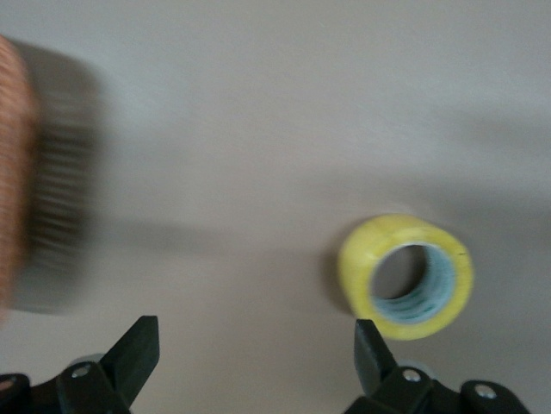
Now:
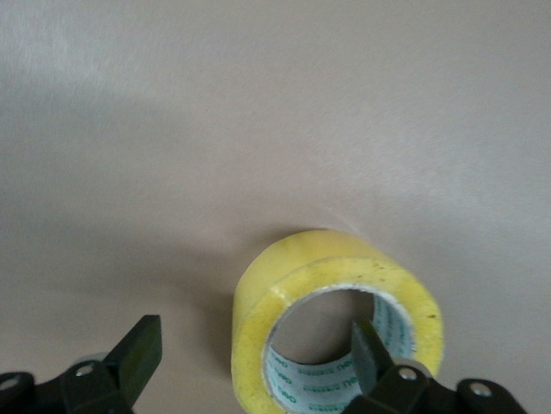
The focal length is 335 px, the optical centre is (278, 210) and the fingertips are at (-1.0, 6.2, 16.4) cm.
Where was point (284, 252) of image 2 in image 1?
[367, 230]
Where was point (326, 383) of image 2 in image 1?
[404, 306]
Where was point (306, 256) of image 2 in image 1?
[381, 231]
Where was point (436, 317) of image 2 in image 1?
[466, 254]
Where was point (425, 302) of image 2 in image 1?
[457, 246]
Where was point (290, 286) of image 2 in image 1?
[375, 250]
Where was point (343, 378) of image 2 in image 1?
[414, 302]
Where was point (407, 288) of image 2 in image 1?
[445, 240]
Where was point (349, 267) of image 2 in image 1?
[409, 233]
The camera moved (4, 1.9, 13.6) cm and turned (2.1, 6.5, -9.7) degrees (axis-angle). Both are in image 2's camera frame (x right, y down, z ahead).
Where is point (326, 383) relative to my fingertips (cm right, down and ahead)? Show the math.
Match in image 1: (404, 306)
Lens distortion: small
Without the rotation = (404, 306) rotated by (-2.1, -6.5, 9.7) degrees = (345, 332)
Shift in y = 332 − 383 = -51 px
Pixels from centre = 332 − 210 = 122 px
Depth = (focal length × move down − pixels from centre × move ahead) / shift = (335 × 1.9 − 122 × 13.6) / (-51) = (636.5 − 1659.2) / (-51) = -1022.7 / (-51) = 20.1 cm
Right of the camera = (x − centre x) × depth / focal length = (326 − 278) × 20.1 / 335 = 2.9 cm
Down from the camera = (y − centre y) × depth / focal length = (383 − 210) × 20.1 / 335 = 10.4 cm
Offset = (right, down, depth) − fingertips = (2.9, 10.4, 20.1) − (-1.0, 6.2, 16.4) = (3.9, 4.2, 3.7) cm
Is that point where the fingertips would close? no
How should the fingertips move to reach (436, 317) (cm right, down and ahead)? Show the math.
Match in image 1: (466, 254)
Lens distortion: small
Without the rotation = (466, 254) rotated by (-2.1, -6.5, 9.7) degrees = (410, 290)
Shift in y = 290 − 317 = -27 px
Pixels from centre = 290 − 210 = 80 px
Depth = (focal length × move down − pixels from centre × move ahead) / shift = (335 × 1.9 − 80 × 13.6) / (-27) = (636.5 − 1088) / (-27) = -451.5 / (-27) = 16.7 cm
Right of the camera = (x − centre x) × depth / focal length = (436 − 278) × 16.7 / 335 = 7.9 cm
Down from the camera = (y − centre y) × depth / focal length = (317 − 210) × 16.7 / 335 = 5.3 cm
Offset = (right, down, depth) − fingertips = (7.9, 5.3, 16.7) − (-1.0, 6.2, 16.4) = (8.9, -0.9, 0.3) cm
Is that point where the fingertips would close? no
